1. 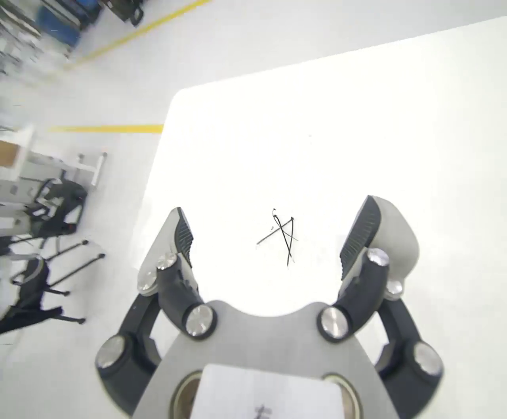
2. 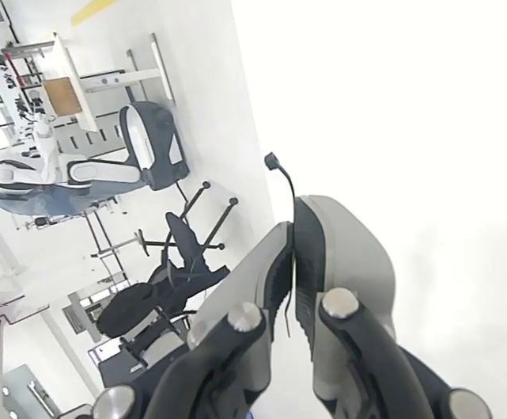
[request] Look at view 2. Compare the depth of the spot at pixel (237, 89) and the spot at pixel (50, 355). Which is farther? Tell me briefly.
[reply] The spot at pixel (50, 355).
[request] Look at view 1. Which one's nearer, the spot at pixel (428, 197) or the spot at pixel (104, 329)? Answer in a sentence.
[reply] The spot at pixel (428, 197) is closest.
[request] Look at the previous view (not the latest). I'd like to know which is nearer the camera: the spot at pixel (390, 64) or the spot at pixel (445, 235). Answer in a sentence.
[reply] The spot at pixel (445, 235) is nearer the lens.
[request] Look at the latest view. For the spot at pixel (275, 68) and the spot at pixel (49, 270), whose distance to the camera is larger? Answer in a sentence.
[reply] The spot at pixel (49, 270) is further.
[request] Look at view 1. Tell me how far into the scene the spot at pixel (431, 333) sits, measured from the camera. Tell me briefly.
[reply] Roughly 23.2 centimetres from the viewpoint.
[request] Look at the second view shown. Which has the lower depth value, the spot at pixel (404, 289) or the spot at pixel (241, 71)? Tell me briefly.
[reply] Looks like the spot at pixel (404, 289).
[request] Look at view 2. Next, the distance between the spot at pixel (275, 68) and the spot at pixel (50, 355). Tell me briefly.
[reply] Just about 725.7 centimetres.
